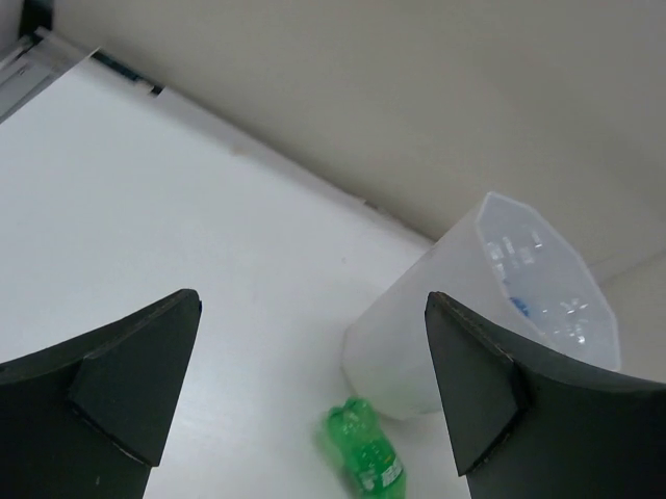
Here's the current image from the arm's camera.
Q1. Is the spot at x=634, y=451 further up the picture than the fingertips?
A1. No.

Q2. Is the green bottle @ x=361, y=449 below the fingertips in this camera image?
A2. Yes.

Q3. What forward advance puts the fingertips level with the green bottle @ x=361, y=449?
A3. 41 millimeters.

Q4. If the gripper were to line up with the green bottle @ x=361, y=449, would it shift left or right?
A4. Right, judging by the image.

